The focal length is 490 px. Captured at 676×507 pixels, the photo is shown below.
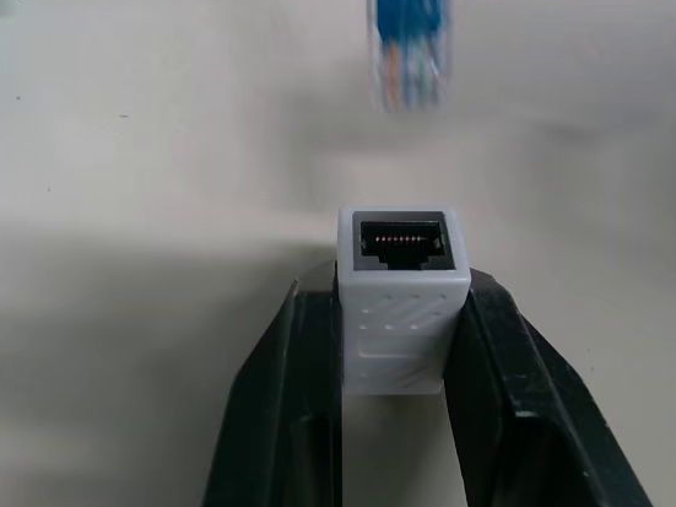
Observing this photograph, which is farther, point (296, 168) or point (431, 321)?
point (296, 168)

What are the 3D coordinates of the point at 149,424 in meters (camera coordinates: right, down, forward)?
(-0.036, 0.032, 0.092)

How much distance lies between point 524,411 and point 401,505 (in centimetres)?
3.7

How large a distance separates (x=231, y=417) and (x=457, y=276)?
0.125ft

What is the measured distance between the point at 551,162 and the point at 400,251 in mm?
68

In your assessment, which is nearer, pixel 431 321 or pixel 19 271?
pixel 431 321

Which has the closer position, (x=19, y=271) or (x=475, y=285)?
(x=475, y=285)

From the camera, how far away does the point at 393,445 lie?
89 mm

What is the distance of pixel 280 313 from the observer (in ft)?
0.25

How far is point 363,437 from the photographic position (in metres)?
0.09

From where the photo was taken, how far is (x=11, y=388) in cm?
9.6

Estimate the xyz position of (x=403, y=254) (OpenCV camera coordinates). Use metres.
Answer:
(0.011, 0.000, 0.081)

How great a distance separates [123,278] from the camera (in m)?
0.11

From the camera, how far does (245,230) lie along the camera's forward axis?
0.375 feet

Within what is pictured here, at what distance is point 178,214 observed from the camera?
0.12m

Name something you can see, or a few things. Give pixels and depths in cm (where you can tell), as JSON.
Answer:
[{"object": "clear plug", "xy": [409, 36]}, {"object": "white coupler", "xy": [399, 295], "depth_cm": 7.6}]

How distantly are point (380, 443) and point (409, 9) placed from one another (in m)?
0.07

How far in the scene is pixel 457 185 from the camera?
0.398 feet
